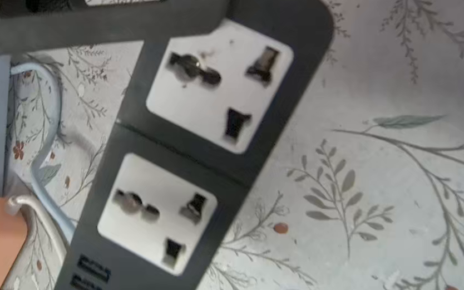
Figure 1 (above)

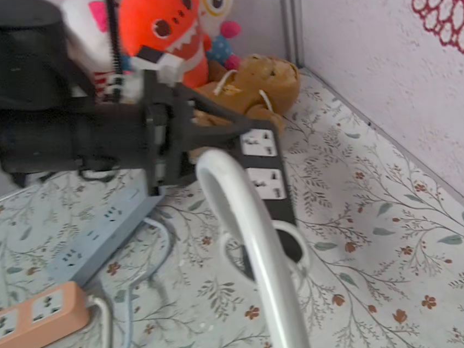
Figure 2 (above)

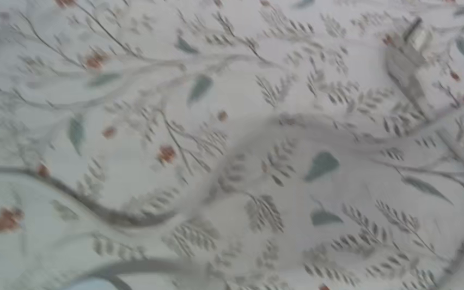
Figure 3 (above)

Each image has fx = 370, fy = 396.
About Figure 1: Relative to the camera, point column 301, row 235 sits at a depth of 23 cm.
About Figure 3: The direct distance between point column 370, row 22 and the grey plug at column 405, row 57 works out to 5 cm.
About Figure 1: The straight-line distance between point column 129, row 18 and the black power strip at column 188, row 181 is 5 cm.
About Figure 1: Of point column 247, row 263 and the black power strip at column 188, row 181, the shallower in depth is the black power strip at column 188, row 181.
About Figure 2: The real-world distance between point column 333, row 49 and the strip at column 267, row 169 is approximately 45 cm.
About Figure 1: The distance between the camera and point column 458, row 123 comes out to 21 cm.
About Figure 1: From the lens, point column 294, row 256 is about 23 cm away.
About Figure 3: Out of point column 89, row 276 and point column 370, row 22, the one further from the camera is point column 370, row 22.
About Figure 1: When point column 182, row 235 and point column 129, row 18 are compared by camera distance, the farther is point column 182, row 235.
